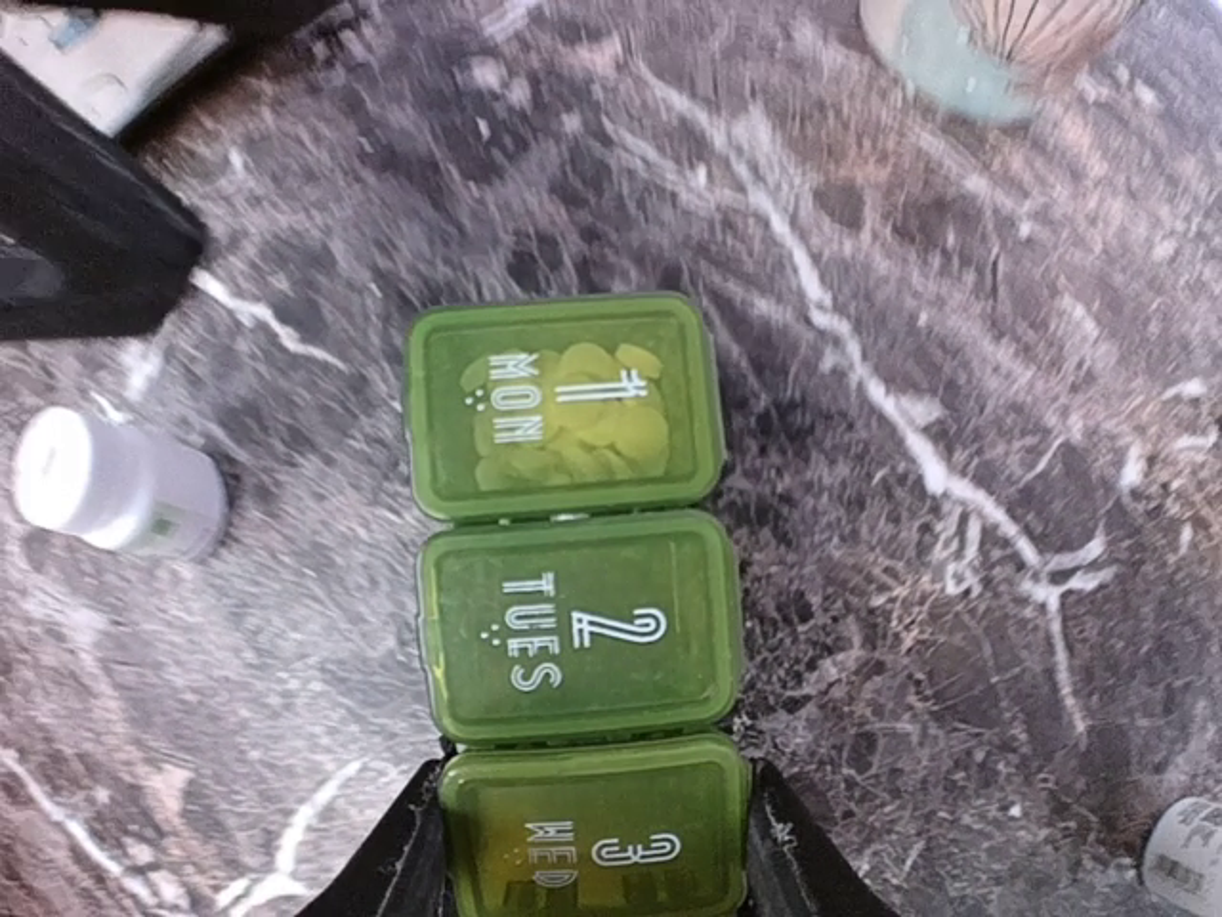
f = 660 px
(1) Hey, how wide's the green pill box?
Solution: Approx. 2.7 cm.
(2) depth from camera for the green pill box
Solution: Approx. 7.9 cm.
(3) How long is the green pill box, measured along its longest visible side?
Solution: Approx. 4.1 cm.
